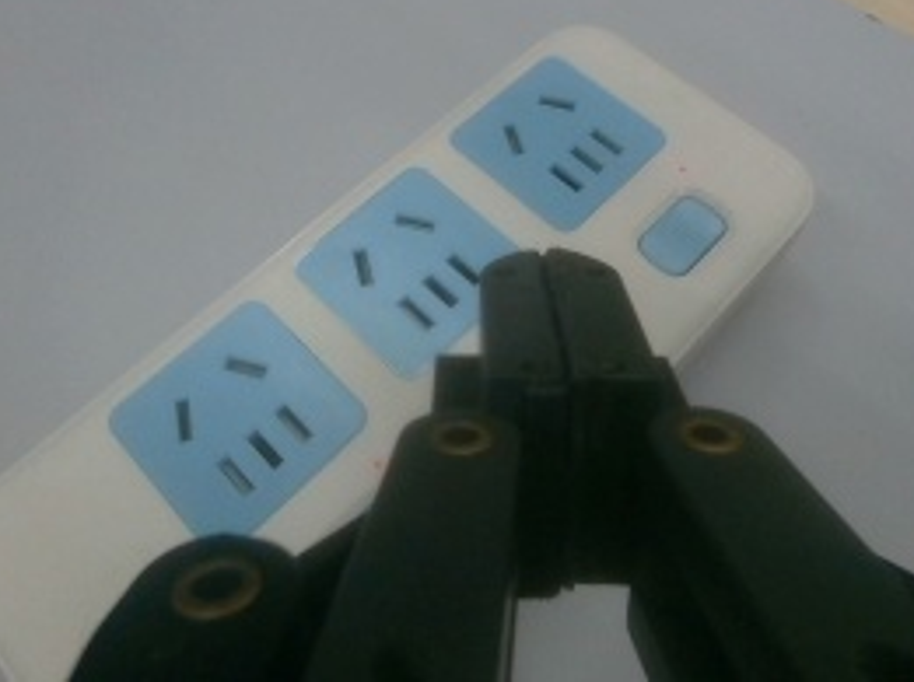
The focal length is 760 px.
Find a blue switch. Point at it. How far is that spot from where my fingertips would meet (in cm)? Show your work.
Where the fingertips would meet: pixel (534, 320), depth ~ 11.2 cm
Blue switch: pixel (684, 229), depth ~ 15.1 cm
Forward = object depth - fingertip depth = 15.1 - 11.2 = 3.9 cm
Right of the fingertips ~ 3.3 cm
Down from the fingertips ~ -1.5 cm
Straight-line distance = sqrt(forward**2 + right**2 + down**2) = sqrt(3.9**2 + 3.3**2 + (-1.5)**2) = 5.3 cm
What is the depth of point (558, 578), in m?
0.08
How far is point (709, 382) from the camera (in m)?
0.17
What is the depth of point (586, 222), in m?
0.15
